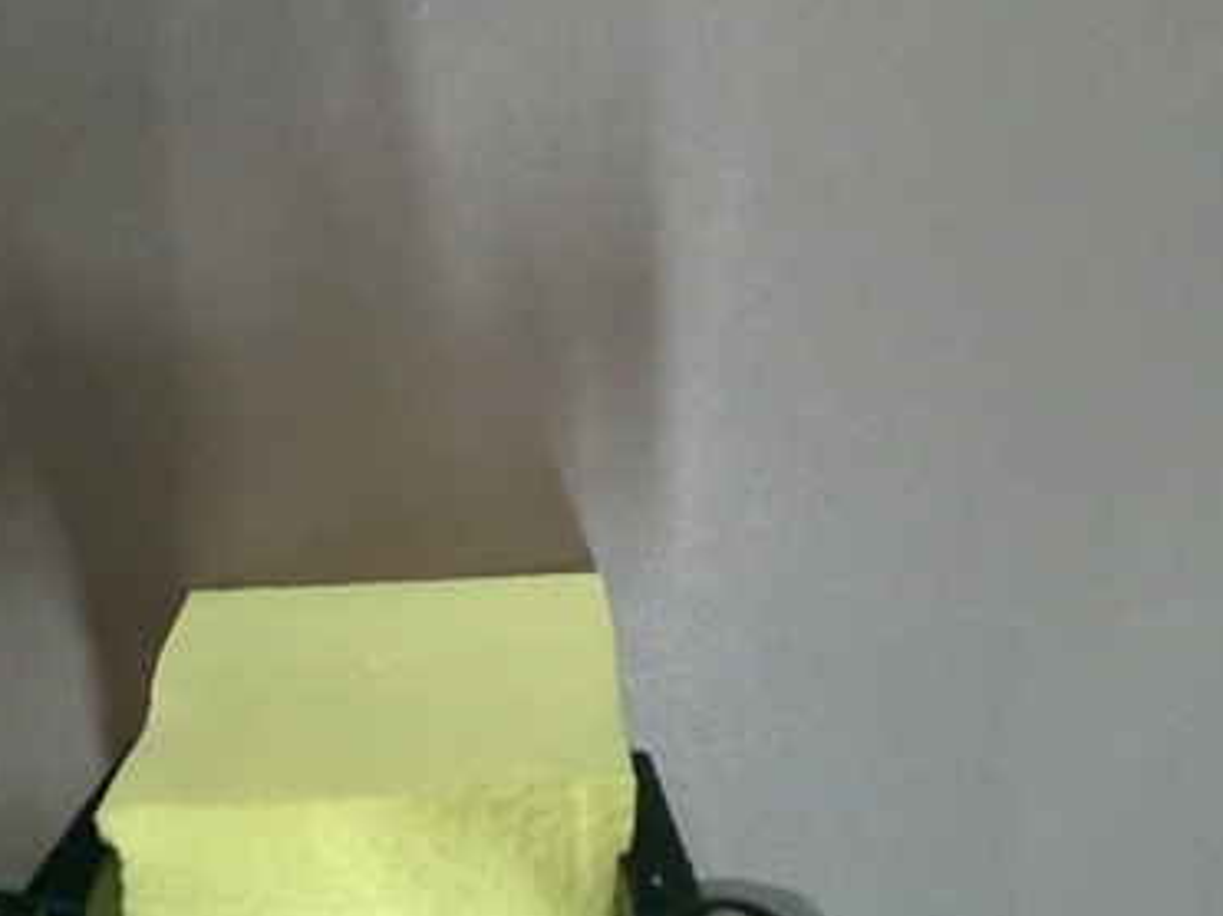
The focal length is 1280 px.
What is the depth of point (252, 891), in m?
0.125
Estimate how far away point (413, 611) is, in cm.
16.9
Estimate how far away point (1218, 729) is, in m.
0.199
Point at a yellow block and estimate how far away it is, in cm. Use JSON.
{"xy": [370, 805], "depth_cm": 12.5}
